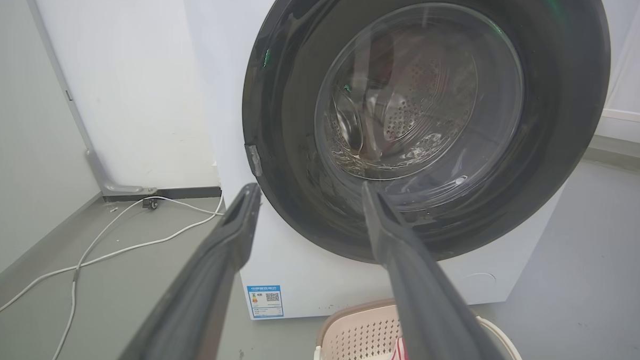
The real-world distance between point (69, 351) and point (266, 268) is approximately 54 cm.
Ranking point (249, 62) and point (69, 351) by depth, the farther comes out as point (69, 351).
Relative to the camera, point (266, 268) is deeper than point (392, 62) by 15 cm.
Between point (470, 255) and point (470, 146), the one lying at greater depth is point (470, 255).
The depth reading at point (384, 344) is 55 cm.
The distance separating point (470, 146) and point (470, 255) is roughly 24 cm.
